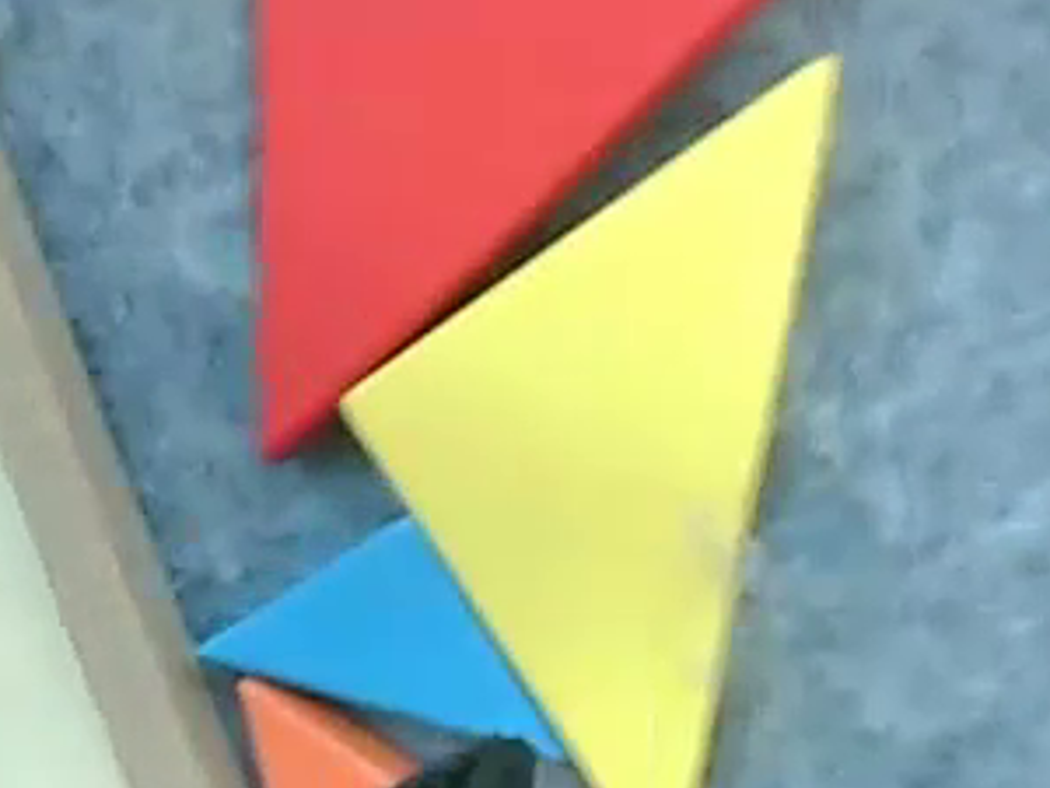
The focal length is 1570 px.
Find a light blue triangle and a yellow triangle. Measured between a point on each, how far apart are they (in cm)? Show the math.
Light blue triangle: pixel (376, 635), depth ≈ 18.7 cm
Yellow triangle: pixel (572, 432), depth ≈ 17.9 cm
Gap in the image plane ≈ 3.4 cm
Depth gap = 18.7 - 17.9 = 0.8 cm
Distance = sqrt(gap in the image plane^2 + depth gap^2) = sqrt(3.4^2 + 0.8^2) = 3.5 cm
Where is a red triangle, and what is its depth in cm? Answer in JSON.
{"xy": [470, 22], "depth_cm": 17.6}
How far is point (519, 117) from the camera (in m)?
0.176
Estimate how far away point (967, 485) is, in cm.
17.9
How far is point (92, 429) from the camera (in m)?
0.194
